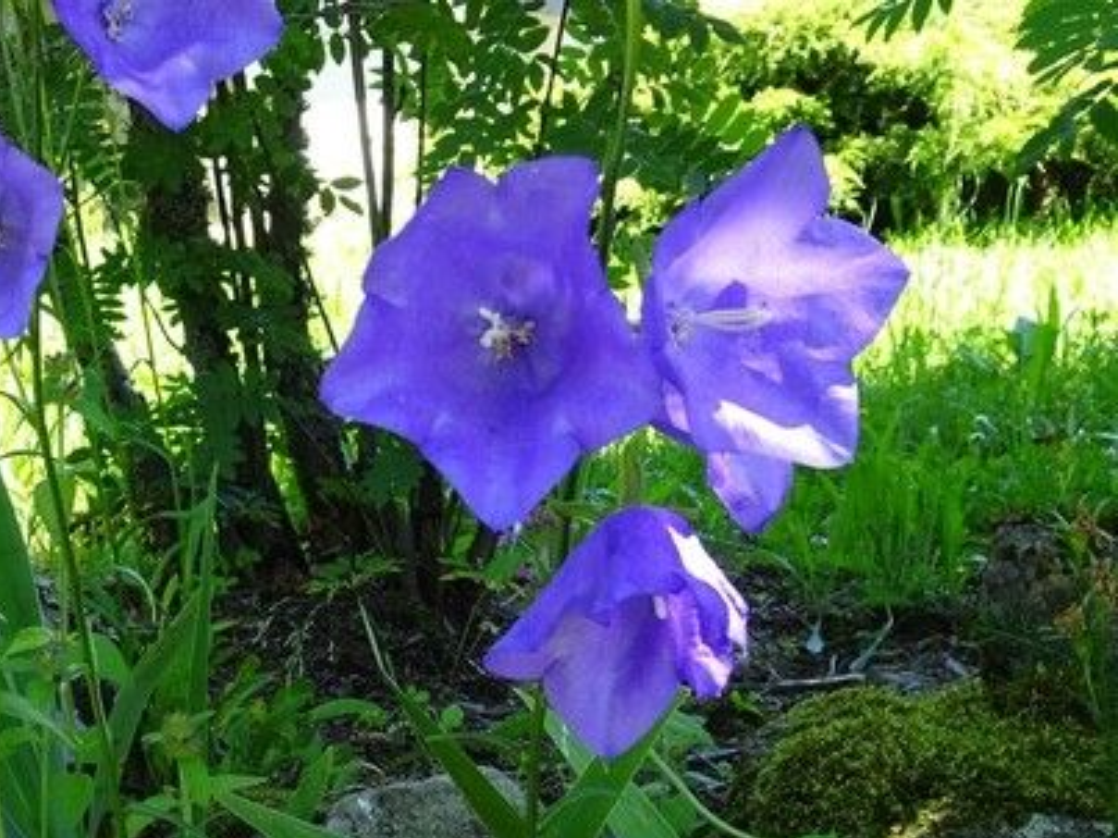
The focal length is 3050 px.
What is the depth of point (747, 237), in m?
0.417
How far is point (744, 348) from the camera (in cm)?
41.7
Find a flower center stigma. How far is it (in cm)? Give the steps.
Location: (714, 320)
Opposite edges: (669, 323), (769, 314)
Size in the image = sqrt((769 - 669)^2 + (323 - 314)^2) = 100 px
Physical size ≈ 1.4 cm
Depth = focal length * physical size / size in the image = 3050 * 1.4 / 100 = 42.7 cm
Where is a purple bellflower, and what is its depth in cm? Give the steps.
Location: (767, 326)
Opposite edges: (750, 531), (783, 134)
Size in the image = sqrt((783 - 750)^2 + (531 - 134)^2) = 398 px
Physical size ≈ 5.5 cm
Depth = focal length * physical size / size in the image = 3050 * 5.5 / 398 = 42.1 cm
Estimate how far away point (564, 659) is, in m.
0.432
